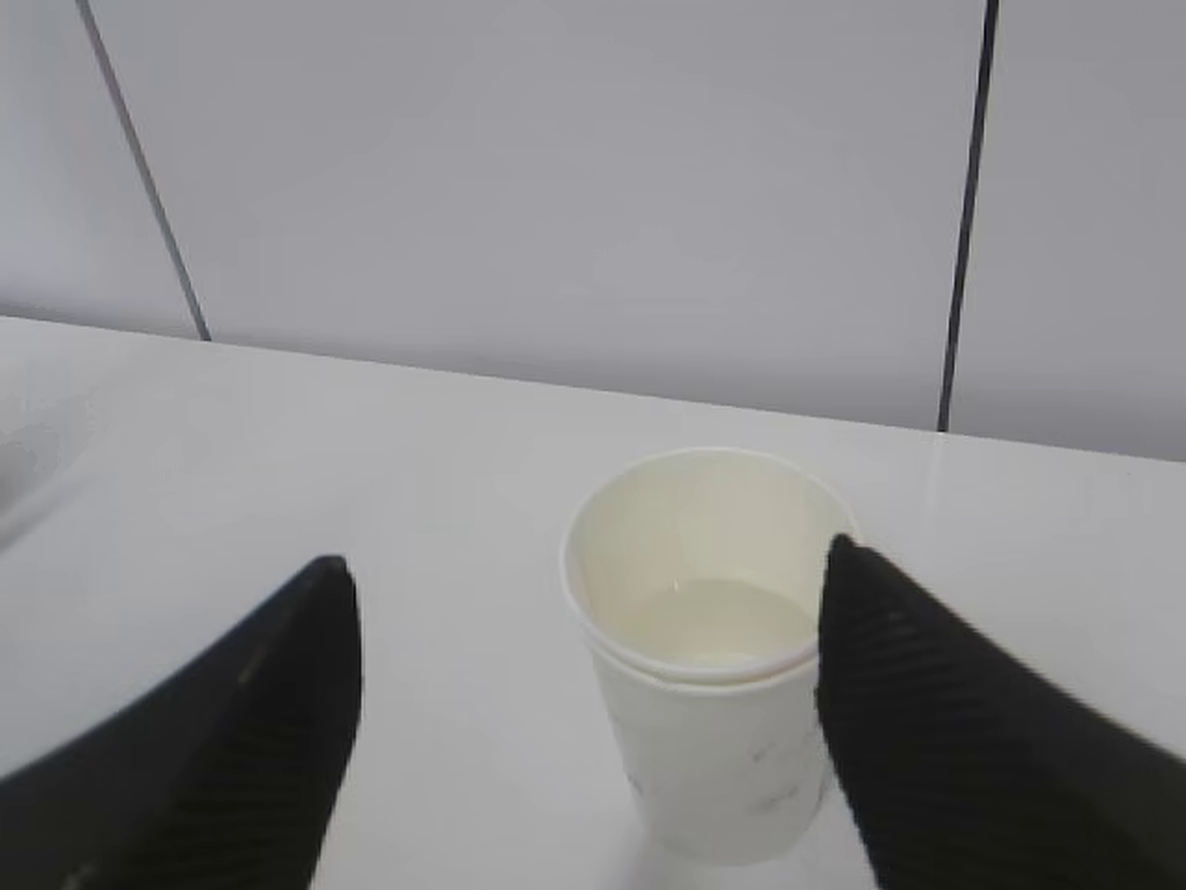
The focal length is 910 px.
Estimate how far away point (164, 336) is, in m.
0.560
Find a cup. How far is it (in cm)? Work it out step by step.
Position in the image: (697, 551)
Edge pixels: (674, 849), (721, 449)
Span in the image = sqrt((721 - 674)^2 + (849 - 449)^2) = 403 px
True span: about 10.7 cm
Distance = focal length * true span / span in the image = 910 * 10.7 / 403 = 24.2 cm
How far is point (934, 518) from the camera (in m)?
0.336
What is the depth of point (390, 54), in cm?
39.8
